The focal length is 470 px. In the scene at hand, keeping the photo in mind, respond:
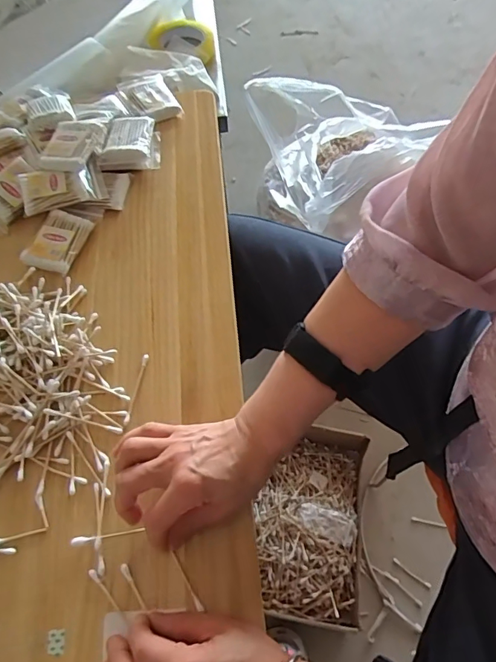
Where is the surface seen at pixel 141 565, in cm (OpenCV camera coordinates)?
(-8.8, 19.2, 38.3)

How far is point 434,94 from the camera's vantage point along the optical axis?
54.91 inches

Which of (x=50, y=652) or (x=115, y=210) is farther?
(x=115, y=210)

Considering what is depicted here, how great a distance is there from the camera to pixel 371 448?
2.897ft

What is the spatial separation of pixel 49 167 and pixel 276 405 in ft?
1.316

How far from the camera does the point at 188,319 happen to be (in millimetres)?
498

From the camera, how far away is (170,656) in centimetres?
30.8

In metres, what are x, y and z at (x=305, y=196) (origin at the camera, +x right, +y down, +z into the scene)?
(0.102, -0.238, 0.838)

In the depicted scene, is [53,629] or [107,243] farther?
[107,243]

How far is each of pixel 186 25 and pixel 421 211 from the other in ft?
2.371

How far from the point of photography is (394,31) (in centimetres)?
149.5

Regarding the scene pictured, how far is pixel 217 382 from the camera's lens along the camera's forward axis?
468 mm

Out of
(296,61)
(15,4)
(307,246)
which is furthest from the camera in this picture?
(296,61)

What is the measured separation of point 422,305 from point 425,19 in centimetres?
158.8

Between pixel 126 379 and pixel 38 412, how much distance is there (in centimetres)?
8.4

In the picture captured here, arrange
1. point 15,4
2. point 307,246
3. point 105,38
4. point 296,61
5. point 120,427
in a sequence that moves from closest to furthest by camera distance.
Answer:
point 120,427 < point 307,246 < point 105,38 < point 15,4 < point 296,61

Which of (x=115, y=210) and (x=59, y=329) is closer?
(x=59, y=329)

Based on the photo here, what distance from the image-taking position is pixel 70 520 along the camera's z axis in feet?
1.311

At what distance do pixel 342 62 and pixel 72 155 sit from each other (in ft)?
3.958

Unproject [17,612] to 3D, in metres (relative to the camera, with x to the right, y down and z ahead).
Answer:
(-0.183, 0.223, 0.369)

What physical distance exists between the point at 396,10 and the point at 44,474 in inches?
68.71

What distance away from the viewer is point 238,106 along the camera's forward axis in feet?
4.269

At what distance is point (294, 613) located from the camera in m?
0.757
